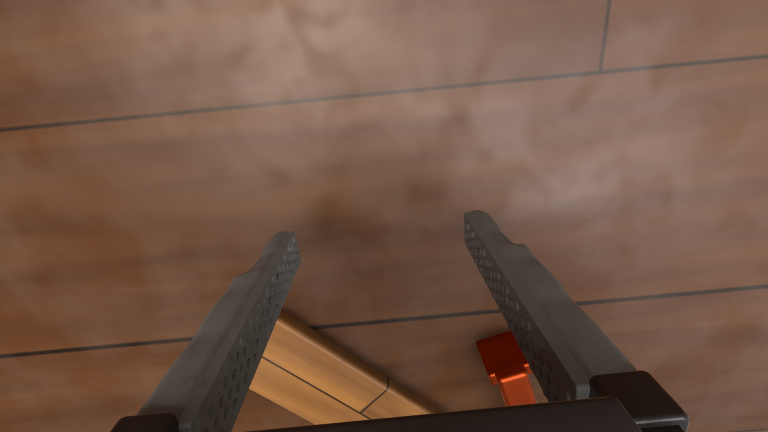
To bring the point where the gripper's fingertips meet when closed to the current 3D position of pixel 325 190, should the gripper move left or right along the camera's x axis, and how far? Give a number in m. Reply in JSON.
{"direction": "left", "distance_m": 0.031}

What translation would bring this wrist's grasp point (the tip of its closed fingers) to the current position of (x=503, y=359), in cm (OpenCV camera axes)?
(7.5, 7.7, 4.3)

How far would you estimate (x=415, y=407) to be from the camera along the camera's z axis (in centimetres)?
23.9

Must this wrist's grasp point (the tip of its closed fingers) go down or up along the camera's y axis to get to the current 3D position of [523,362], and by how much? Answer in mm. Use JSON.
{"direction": "down", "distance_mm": 76}

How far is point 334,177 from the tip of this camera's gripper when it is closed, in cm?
4.5

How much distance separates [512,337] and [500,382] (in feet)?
0.11

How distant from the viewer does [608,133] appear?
0.18 m

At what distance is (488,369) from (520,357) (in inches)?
0.81

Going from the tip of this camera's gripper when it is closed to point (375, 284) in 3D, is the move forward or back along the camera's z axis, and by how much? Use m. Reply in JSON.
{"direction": "forward", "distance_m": 0.046}

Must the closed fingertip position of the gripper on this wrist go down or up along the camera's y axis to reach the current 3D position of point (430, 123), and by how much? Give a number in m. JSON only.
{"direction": "up", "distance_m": 0.058}

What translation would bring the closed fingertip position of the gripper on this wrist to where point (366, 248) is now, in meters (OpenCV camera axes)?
(-0.009, 0.009, 0.037)

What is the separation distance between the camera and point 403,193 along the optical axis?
0.631 feet

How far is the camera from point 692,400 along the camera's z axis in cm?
26.1

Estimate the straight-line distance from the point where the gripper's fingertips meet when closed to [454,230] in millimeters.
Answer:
55

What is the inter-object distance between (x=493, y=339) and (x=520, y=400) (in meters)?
0.04

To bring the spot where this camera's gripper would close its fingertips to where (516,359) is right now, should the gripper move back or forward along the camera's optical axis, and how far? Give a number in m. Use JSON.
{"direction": "forward", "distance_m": 0.040}

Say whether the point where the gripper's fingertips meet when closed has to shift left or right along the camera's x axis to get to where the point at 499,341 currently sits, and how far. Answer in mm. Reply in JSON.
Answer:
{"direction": "right", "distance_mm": 77}

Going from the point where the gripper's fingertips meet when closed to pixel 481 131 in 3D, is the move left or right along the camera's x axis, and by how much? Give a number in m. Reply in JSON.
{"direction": "right", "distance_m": 0.053}

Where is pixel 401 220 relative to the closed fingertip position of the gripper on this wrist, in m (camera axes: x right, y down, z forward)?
(0.012, -0.008, 0.030)

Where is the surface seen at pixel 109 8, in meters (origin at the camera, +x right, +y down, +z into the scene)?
(-0.123, -0.093, 0.155)
